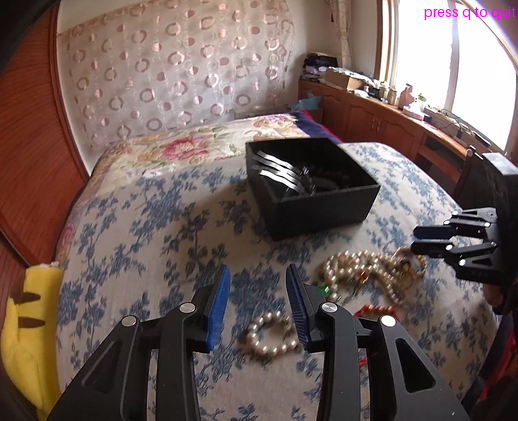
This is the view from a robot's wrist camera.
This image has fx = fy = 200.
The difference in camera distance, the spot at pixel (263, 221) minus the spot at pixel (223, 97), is -58.7 inches.
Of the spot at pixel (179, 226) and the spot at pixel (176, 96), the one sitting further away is the spot at pixel (176, 96).
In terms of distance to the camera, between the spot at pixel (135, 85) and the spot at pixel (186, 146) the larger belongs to the spot at pixel (135, 85).
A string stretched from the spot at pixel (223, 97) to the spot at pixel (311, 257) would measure 80.1 inches.
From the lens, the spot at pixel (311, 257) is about 7.7 inches away.
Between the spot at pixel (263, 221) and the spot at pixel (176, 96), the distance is 76.1 inches.
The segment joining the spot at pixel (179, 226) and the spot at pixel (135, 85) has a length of 76.3 inches.
